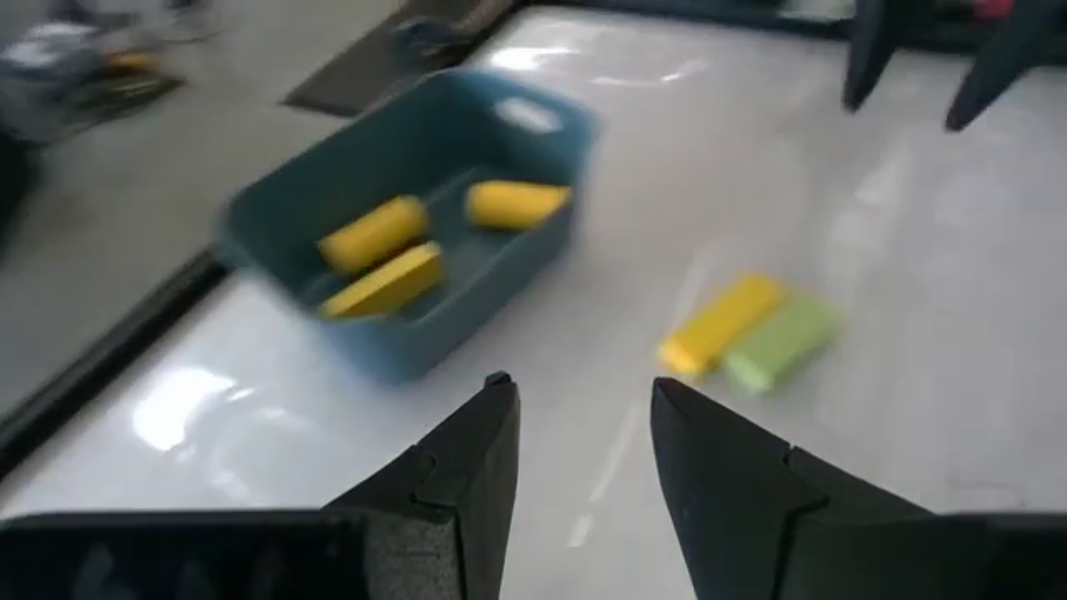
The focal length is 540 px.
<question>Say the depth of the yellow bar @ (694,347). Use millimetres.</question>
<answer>296</answer>
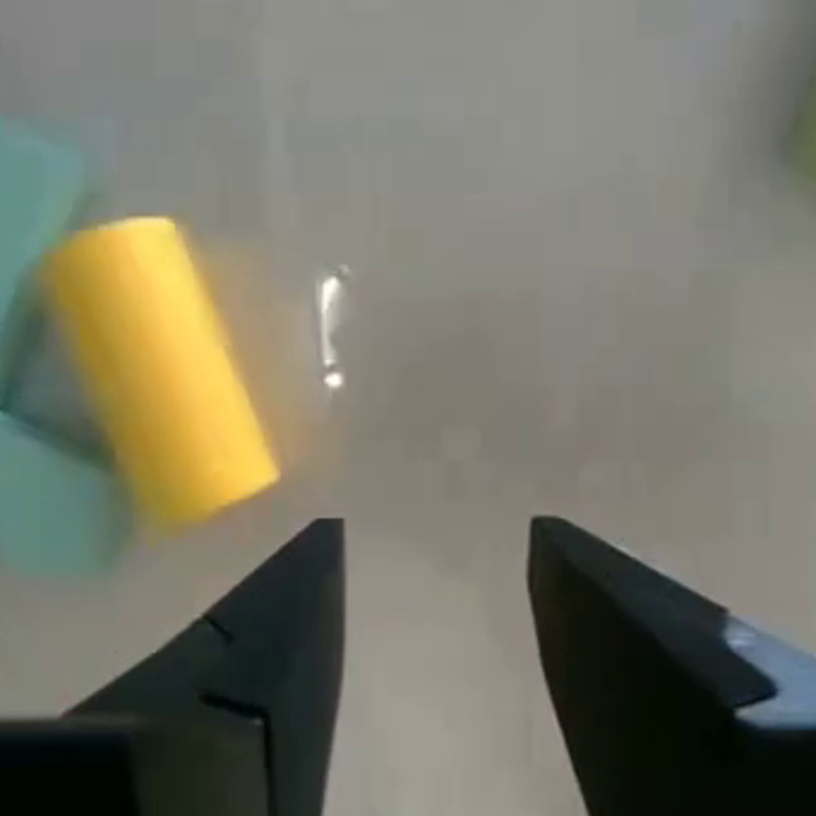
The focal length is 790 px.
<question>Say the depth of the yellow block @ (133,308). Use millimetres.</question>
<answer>164</answer>
